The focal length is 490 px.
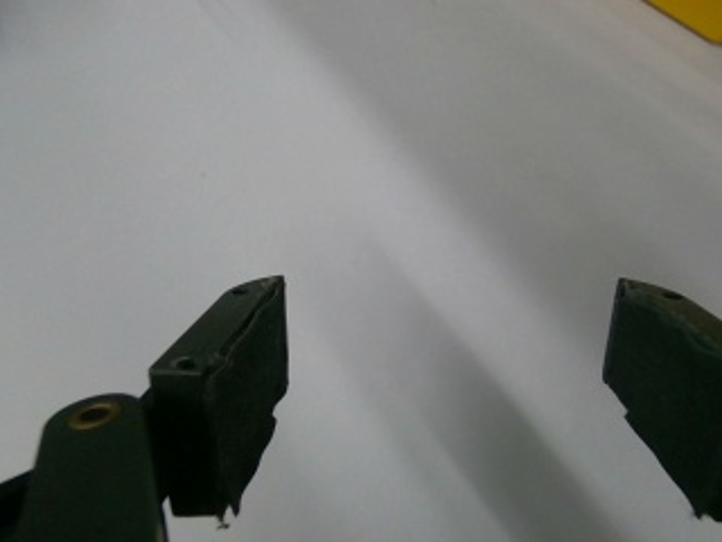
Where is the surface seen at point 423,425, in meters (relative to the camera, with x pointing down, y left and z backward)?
(0.046, -0.019, -0.145)

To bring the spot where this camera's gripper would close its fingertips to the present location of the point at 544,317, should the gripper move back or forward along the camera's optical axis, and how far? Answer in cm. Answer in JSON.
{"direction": "forward", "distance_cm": 3.5}

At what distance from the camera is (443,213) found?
0.554 ft

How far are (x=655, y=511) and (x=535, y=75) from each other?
149 millimetres

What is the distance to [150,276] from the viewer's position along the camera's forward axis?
0.193 m

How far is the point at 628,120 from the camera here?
0.534 feet

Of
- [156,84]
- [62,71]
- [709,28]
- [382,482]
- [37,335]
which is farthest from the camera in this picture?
[62,71]

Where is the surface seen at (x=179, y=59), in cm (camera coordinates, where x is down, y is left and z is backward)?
(-10.0, 8.5, -23.7)

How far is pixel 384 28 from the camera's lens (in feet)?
0.687

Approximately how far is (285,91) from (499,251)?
11.7 cm

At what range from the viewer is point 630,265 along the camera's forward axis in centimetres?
14.5

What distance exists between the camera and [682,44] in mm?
169

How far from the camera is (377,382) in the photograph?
153 millimetres

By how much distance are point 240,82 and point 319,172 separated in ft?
0.217

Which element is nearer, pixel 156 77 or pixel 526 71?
pixel 526 71

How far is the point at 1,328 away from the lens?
20.4 centimetres

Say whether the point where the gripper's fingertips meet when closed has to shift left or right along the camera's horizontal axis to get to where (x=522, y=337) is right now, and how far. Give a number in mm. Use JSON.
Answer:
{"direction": "right", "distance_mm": 32}

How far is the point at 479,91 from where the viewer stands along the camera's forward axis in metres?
0.184

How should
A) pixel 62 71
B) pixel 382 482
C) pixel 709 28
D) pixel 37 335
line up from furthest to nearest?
pixel 62 71 > pixel 37 335 > pixel 709 28 > pixel 382 482

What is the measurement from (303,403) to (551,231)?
97mm

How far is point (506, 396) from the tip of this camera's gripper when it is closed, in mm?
48

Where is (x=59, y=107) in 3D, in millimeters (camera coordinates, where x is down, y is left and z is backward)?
(-79, 145, -247)

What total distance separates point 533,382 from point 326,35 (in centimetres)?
17.0

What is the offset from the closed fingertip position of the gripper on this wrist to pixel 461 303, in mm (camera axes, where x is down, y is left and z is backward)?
(2, -15, -44)

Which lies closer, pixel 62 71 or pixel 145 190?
pixel 145 190

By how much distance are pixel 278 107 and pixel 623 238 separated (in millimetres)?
144

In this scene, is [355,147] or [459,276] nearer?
[459,276]
